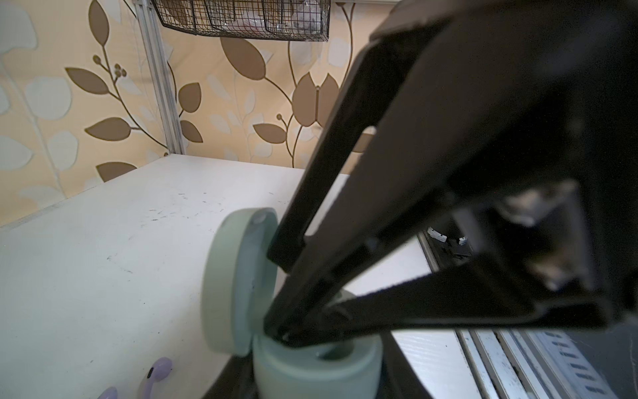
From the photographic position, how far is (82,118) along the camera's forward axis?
493 millimetres

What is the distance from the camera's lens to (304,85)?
0.639 metres

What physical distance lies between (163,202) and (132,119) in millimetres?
320

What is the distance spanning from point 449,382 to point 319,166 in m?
0.263

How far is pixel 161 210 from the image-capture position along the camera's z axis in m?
0.440

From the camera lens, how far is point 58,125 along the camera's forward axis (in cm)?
45.3

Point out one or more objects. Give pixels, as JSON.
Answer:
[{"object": "open mint case", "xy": [311, 366]}]

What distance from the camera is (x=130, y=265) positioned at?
12.47 inches

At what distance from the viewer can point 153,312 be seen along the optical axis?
259 mm

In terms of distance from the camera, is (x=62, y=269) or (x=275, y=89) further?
(x=275, y=89)

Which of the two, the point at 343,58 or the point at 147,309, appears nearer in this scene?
the point at 147,309

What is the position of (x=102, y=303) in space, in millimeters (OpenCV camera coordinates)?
(-258, 117, 265)

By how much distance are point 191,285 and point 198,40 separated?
646 mm

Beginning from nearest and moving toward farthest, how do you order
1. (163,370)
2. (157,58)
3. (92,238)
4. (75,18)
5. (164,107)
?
(163,370)
(92,238)
(75,18)
(157,58)
(164,107)

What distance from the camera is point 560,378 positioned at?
22.5 cm

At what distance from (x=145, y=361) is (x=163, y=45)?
763mm

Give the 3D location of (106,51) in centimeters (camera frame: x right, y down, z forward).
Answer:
(-50.4, -32.7, 52.6)

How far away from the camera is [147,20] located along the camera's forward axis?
59.9 centimetres
